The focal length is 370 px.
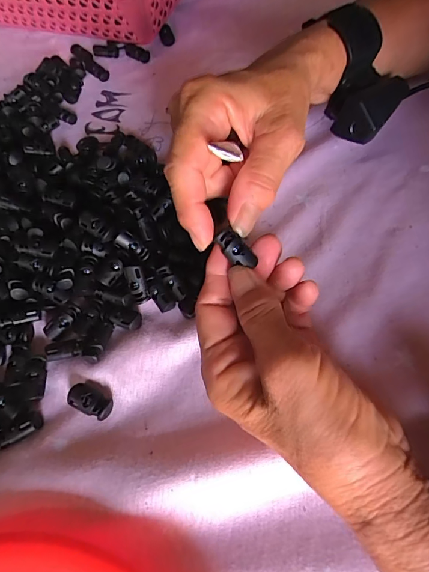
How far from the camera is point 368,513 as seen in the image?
157 mm

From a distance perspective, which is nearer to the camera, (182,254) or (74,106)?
(182,254)

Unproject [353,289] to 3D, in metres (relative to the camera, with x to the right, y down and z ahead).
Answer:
(0.095, 0.001, 0.260)

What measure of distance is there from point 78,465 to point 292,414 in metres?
0.13

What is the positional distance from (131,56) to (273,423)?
388 mm

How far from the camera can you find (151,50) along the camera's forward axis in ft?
1.24

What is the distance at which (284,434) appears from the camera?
0.17 meters

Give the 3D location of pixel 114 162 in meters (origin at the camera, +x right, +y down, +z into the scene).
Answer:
(-0.082, -0.101, 0.294)

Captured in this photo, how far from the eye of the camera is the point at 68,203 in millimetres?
286

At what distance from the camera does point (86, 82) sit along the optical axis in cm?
37.1

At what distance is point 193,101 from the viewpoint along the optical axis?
0.19 metres

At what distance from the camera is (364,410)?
165 mm

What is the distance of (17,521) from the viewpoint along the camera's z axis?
0.22 metres

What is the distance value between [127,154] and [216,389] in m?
0.22

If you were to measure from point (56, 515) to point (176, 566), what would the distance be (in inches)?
2.69

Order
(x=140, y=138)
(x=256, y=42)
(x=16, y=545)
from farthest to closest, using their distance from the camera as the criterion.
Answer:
(x=256, y=42), (x=140, y=138), (x=16, y=545)

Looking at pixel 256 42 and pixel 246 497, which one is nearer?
pixel 246 497

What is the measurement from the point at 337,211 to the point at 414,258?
6.3 centimetres

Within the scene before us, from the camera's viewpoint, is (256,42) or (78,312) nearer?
(78,312)

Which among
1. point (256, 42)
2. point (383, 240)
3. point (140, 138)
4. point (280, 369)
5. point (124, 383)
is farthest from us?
point (256, 42)

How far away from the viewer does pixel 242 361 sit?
19.4cm

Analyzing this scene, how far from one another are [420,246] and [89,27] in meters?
0.39

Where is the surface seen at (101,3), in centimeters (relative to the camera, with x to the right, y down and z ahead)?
(-10.5, -26.4, 32.2)
